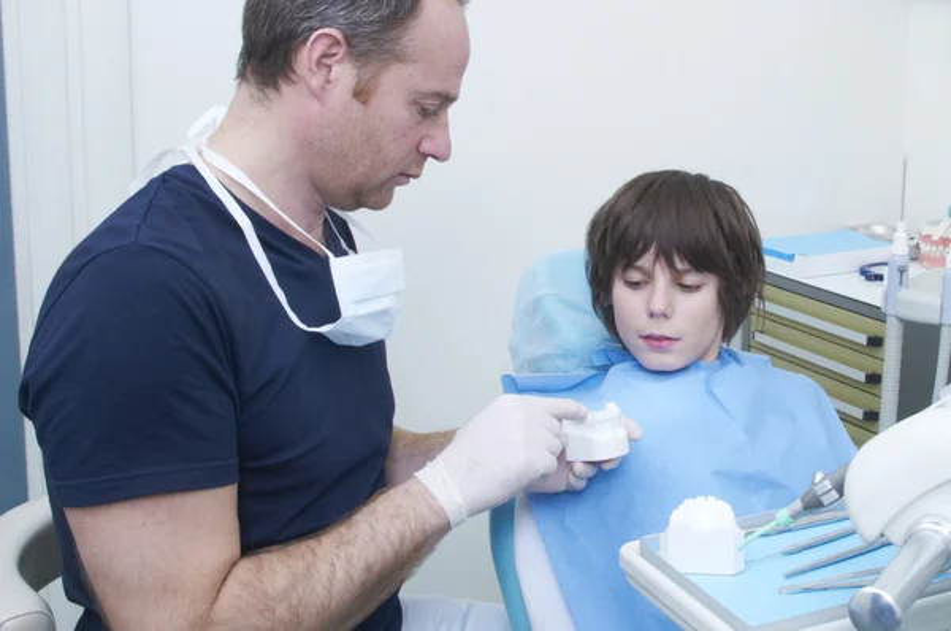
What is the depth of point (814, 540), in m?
0.812
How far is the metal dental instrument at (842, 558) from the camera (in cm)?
78.1
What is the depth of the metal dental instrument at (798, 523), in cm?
84.4
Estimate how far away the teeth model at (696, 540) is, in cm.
77.6
